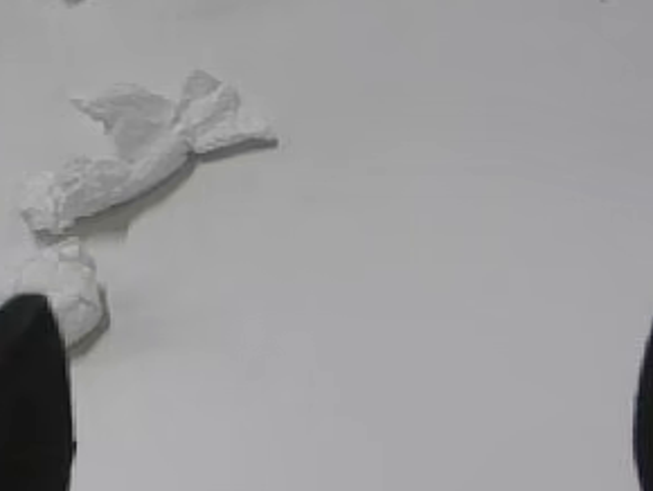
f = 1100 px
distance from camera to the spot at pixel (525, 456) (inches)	14.0
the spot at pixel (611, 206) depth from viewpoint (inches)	16.0
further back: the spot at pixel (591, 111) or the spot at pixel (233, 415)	spot at pixel (591, 111)
